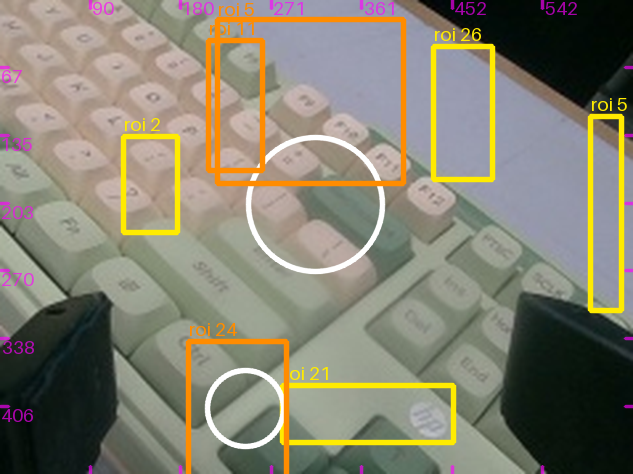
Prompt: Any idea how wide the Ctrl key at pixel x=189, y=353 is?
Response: 0.9 inches

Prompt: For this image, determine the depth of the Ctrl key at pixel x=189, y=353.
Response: 5.2 inches

